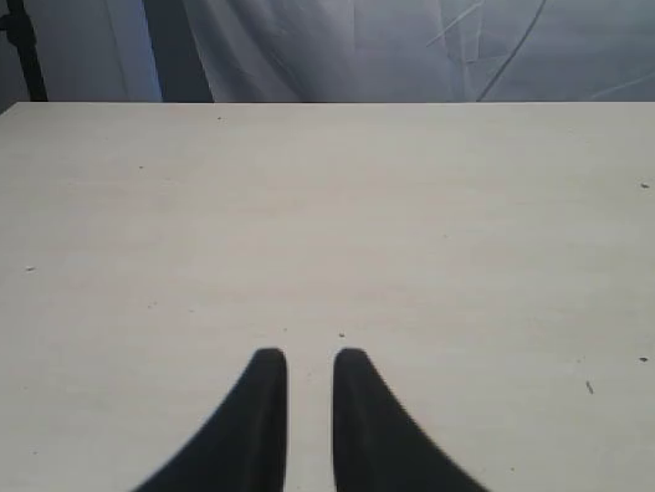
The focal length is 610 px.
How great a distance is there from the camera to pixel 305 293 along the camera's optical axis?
16.10 inches

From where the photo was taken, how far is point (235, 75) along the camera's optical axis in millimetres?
959

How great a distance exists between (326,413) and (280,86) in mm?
697

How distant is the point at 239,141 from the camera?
0.603m

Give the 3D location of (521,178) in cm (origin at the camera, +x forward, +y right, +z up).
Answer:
(53.2, 16.6, 5.8)

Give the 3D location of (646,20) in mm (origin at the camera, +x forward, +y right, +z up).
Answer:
(738, 377, 267)

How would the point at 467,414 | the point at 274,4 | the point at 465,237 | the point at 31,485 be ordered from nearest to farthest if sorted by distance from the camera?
the point at 31,485
the point at 467,414
the point at 465,237
the point at 274,4

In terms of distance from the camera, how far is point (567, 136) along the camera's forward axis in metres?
0.598

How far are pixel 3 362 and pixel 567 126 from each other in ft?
1.750

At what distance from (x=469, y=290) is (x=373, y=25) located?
0.485 meters

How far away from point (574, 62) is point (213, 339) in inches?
24.49

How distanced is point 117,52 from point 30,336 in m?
0.749

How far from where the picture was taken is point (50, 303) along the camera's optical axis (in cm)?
40.3

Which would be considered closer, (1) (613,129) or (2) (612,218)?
(2) (612,218)

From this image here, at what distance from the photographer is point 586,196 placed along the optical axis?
505 mm

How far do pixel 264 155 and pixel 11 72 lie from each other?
22.14 inches

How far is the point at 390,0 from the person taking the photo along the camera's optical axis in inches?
29.87

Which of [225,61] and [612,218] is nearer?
[612,218]

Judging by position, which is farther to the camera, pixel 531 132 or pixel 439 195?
pixel 531 132

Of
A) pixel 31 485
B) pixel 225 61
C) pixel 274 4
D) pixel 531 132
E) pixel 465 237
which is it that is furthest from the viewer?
pixel 225 61

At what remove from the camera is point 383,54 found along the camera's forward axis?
802 mm

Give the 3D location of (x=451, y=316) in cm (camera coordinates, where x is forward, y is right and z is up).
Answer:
(39.0, 7.8, -4.4)

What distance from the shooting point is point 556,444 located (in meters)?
0.315
